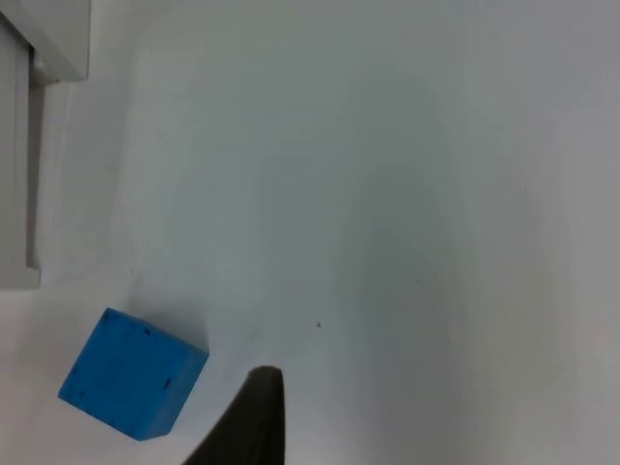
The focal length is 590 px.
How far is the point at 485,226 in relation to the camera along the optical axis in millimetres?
352

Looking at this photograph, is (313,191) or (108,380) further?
(313,191)

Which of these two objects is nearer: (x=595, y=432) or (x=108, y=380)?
(x=108, y=380)

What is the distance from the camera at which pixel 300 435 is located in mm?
330

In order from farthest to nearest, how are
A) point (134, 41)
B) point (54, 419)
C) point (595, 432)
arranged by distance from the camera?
point (134, 41) → point (54, 419) → point (595, 432)

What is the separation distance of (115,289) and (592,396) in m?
0.279

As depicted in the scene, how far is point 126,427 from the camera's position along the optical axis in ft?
0.951

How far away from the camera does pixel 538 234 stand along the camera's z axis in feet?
1.142

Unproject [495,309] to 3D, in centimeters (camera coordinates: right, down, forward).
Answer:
(10.7, 3.4, 33.9)

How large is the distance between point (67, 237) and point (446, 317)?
23.6 cm

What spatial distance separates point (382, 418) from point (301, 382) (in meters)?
0.049

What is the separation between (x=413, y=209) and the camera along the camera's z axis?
14.09 inches

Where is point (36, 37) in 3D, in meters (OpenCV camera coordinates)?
(-0.160, -0.125, 0.350)

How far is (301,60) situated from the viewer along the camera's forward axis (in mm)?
389

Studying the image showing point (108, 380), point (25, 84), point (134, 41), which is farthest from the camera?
point (134, 41)

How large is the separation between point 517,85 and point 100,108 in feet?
0.883

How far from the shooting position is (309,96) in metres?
0.383

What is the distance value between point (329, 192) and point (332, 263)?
0.045m

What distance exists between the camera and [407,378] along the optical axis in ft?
1.094

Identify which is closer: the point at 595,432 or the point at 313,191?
the point at 595,432

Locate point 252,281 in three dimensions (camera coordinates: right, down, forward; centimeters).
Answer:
(-3.4, 1.9, 35.5)

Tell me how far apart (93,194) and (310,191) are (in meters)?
0.138

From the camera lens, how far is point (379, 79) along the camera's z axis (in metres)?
0.382
